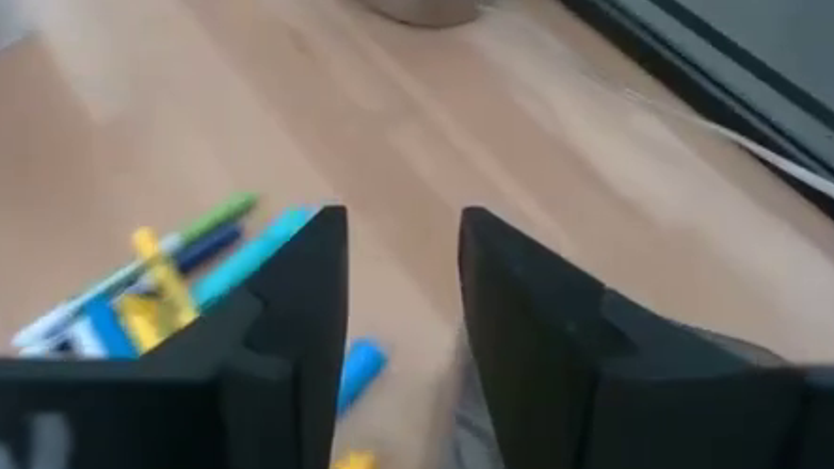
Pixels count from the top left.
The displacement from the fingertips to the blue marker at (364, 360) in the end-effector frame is 0.003 m left, 0.142 m down and 0.139 m forward.
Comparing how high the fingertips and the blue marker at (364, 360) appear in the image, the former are higher.
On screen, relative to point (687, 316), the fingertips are higher.
